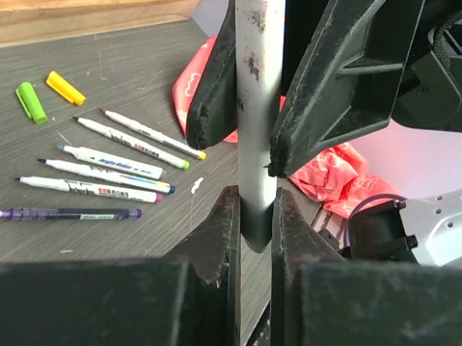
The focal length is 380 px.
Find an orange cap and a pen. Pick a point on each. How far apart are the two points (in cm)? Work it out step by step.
Orange cap: at (54, 81), depth ~ 38.2 cm
Pen: at (115, 134), depth ~ 40.0 cm
Gap in the image plane ~ 7.7 cm
Depth gap = 40.0 - 38.2 = 1.8 cm
Distance = sqrt(gap in the image plane**2 + depth gap**2) = sqrt(7.7**2 + 1.8**2) = 7.9 cm
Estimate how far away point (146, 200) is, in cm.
37.9
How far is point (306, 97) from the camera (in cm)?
9.6
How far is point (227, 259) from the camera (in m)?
0.080
